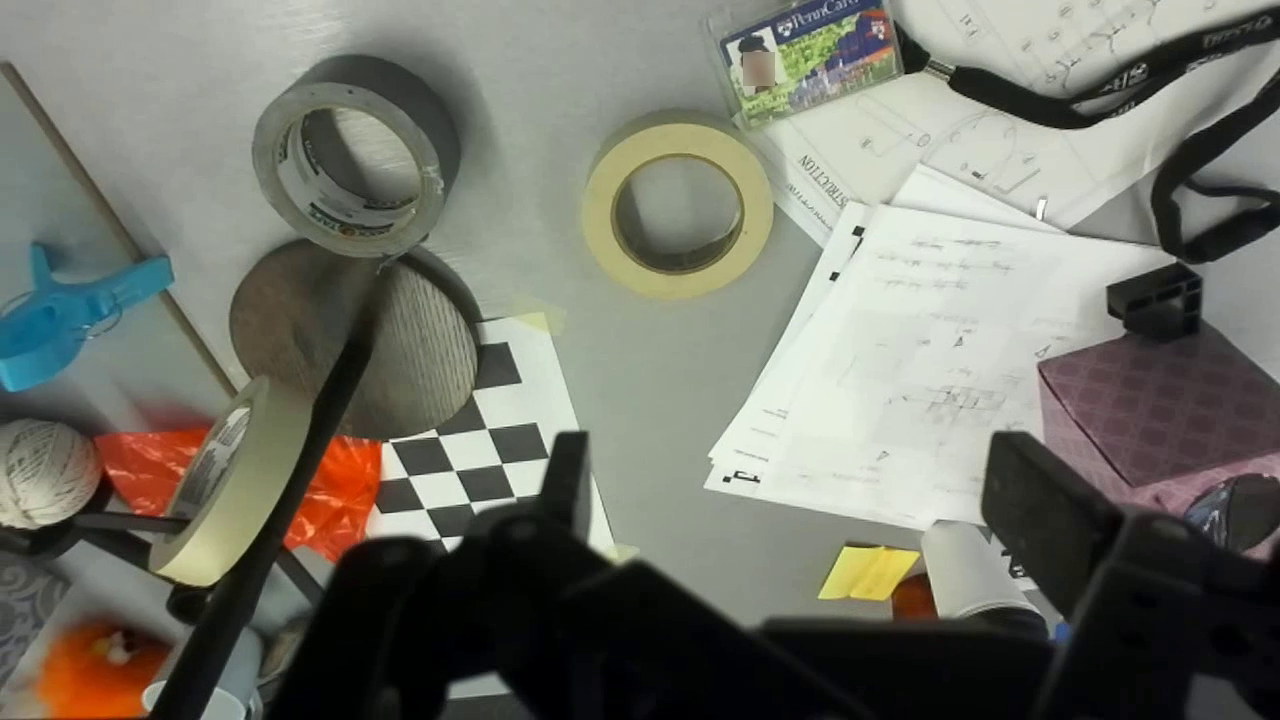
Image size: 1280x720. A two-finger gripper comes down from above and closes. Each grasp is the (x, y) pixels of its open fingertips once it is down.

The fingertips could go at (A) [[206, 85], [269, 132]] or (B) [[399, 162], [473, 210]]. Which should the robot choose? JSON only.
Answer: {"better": "B", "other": "finger_hits_object"}

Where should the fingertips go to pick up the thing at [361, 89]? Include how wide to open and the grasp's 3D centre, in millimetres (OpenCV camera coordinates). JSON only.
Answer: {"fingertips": [[263, 80], [326, 127]], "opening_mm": 37, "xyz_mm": [-192, -142, 406]}

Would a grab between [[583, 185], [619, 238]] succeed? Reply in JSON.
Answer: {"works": false, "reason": "too_narrow"}

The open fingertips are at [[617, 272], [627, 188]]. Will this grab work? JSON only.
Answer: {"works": false, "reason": "finger_hits_object"}

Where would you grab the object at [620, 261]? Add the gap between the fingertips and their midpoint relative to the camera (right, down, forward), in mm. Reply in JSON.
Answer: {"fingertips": [[568, 216], [635, 209]], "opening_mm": 43, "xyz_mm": [-26, -95, 468]}

